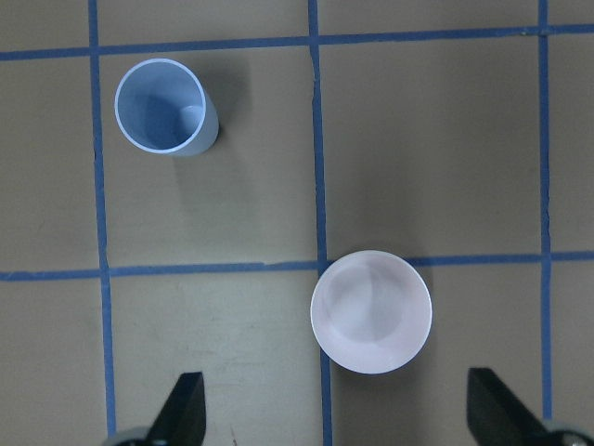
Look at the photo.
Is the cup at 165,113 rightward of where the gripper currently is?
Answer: no
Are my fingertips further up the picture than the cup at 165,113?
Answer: no
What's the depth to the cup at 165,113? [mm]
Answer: around 441 mm
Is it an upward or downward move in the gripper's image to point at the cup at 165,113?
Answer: up
